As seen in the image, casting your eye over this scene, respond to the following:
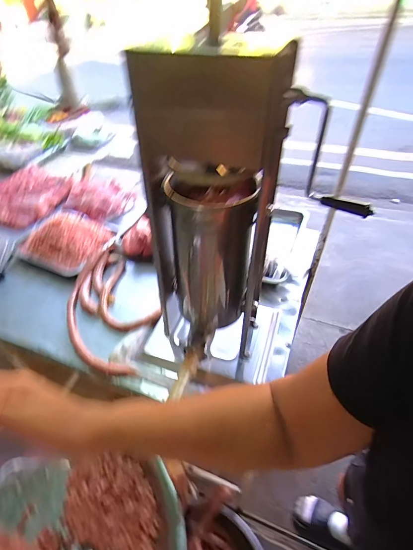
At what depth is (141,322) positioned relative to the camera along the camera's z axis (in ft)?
2.58

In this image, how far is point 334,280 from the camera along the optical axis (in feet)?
6.24

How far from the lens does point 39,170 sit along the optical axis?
1.39 m

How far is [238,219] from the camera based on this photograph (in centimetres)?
48.4

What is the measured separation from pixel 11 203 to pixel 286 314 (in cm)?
112.6

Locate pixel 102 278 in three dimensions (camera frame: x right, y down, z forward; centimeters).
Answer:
(-30.8, 1.0, 91.9)

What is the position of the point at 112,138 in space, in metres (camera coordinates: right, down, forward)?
(-0.524, -0.760, 1.731)

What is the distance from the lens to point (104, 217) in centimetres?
112.7

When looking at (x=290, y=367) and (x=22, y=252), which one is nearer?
(x=22, y=252)

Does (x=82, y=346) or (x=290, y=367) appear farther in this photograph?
(x=290, y=367)

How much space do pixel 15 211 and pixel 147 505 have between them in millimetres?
1085

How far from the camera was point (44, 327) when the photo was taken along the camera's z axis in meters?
0.81

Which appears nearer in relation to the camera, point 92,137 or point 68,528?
point 68,528

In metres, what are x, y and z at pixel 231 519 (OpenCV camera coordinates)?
(0.076, 0.754, 0.958)

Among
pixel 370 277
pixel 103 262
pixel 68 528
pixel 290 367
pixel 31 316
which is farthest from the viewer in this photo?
pixel 370 277

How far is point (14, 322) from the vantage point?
2.718 feet

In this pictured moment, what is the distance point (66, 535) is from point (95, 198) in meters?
1.02

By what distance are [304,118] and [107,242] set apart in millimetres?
757

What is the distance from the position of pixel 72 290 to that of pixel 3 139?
1.16 meters

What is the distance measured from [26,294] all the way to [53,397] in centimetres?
72.6

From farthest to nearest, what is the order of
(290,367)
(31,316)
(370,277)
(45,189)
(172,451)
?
(370,277), (290,367), (45,189), (31,316), (172,451)

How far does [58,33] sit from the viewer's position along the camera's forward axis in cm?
82.1

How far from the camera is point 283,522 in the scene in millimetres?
1035
